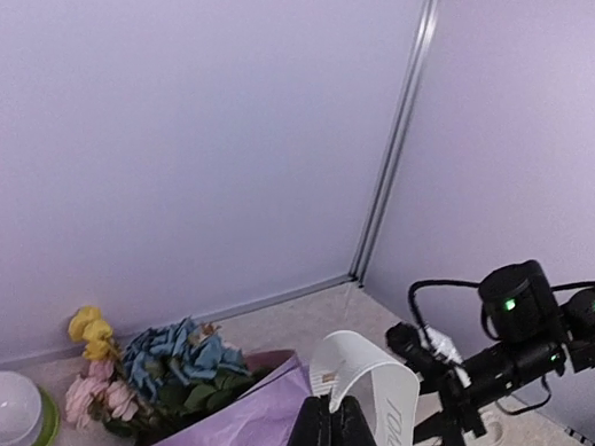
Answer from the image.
> Say the depth of the point at [128, 256]. (Unit: centimeters)
Close to 60.1 cm.
> Estimate how far from the lens the point at [560, 120] is. (Unit: centimeters)
It's about 62.3 cm away.
> I need the actual distance from the point at [53, 217] to the point at [568, 68], not the on-screen one. (Unit: centimeters)
Around 88.7 cm.
> Relative to the camera, is the point at [53, 217] farther off than the point at [240, 255]? True or false?
False
> Is the point at [568, 68] less than 100 cm away from where the picture was taken? True or false?
True
